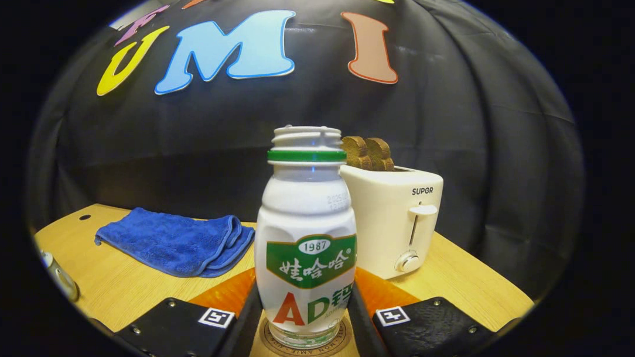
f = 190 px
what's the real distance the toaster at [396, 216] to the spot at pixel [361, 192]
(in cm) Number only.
4.9
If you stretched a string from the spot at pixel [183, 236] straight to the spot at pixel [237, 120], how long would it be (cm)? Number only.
28.1
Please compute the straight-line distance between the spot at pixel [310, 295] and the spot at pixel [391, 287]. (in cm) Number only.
5.5
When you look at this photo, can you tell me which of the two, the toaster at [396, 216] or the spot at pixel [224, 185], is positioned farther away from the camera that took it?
spot at pixel [224, 185]
